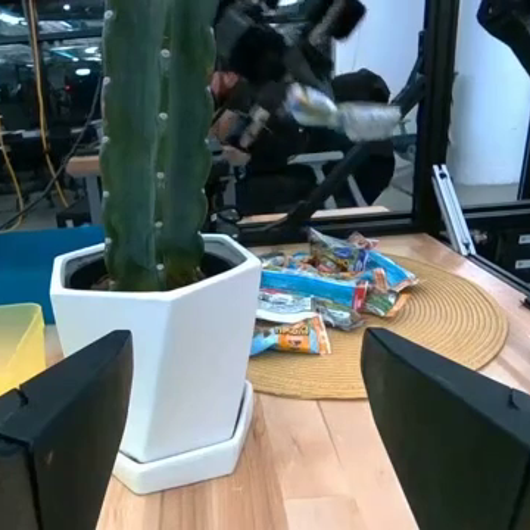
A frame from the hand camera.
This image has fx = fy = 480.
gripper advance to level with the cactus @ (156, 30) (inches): 7.1
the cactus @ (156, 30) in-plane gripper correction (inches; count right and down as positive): -1.5, -3.5
